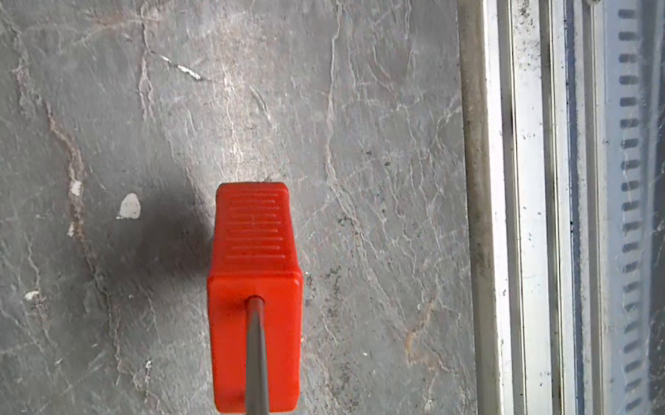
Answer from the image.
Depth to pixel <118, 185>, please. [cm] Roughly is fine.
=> The camera is 15 centimetres from pixel <118, 185>.
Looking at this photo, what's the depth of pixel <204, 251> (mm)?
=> I'd estimate 165 millimetres.
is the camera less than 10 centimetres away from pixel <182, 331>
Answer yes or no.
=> No
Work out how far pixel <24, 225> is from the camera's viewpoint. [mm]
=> 133 millimetres from the camera.
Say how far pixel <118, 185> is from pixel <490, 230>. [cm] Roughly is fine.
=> 17 centimetres or so.
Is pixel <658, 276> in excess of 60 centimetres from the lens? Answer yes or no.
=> No
